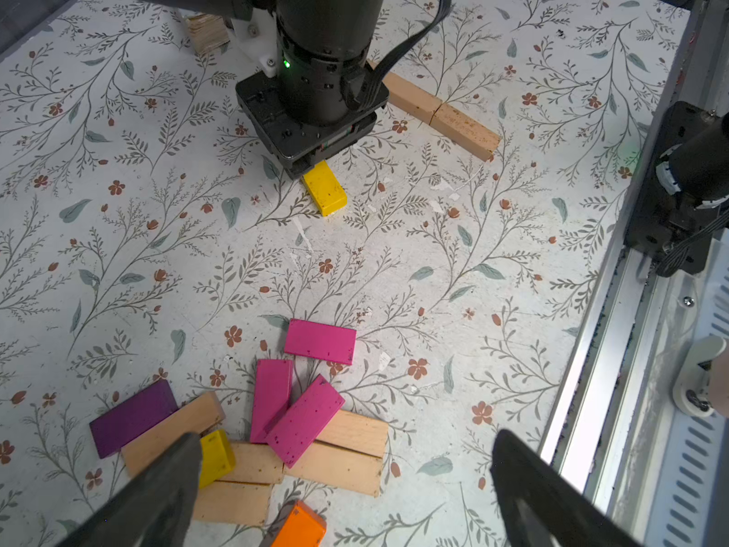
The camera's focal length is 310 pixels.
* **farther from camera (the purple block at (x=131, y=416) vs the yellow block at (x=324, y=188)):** The yellow block.
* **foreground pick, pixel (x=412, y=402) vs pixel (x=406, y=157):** Pixel (x=412, y=402).
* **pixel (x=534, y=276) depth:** 31.2 centimetres.
